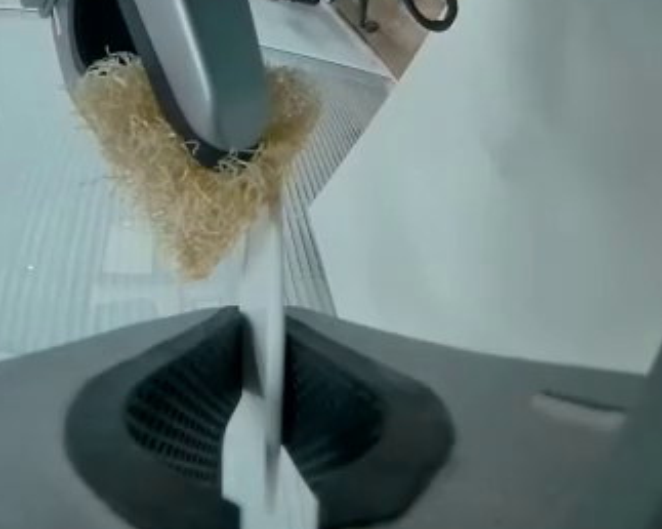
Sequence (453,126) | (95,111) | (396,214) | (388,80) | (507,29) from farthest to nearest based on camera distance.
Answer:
(388,80) → (396,214) → (453,126) → (507,29) → (95,111)

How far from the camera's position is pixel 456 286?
38.3 centimetres

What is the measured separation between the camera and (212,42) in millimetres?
62

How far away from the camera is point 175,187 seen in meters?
0.079

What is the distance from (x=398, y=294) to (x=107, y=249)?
48.0 cm

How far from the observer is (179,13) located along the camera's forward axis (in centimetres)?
5.4

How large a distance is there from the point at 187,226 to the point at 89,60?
0.078m

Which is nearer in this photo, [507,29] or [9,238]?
[507,29]

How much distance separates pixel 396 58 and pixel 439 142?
1704 millimetres

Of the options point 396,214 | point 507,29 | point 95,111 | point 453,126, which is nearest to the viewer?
point 95,111

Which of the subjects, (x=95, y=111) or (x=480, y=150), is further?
(x=480, y=150)

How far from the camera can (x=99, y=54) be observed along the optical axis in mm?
76

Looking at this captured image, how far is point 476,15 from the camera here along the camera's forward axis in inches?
11.53

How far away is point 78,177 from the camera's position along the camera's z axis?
0.466m

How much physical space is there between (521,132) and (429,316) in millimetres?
242

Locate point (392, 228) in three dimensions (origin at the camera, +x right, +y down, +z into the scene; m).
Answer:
(0.091, -0.050, 0.467)

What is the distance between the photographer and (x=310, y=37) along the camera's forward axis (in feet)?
4.515

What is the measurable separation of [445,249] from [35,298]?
23.48 inches

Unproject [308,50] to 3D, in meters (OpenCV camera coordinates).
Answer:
(-0.066, -1.029, 1.272)

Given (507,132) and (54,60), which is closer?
(507,132)

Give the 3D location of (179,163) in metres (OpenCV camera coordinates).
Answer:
(-0.042, -0.027, 0.077)

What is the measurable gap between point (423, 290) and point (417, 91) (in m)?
0.271

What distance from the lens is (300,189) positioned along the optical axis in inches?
30.05
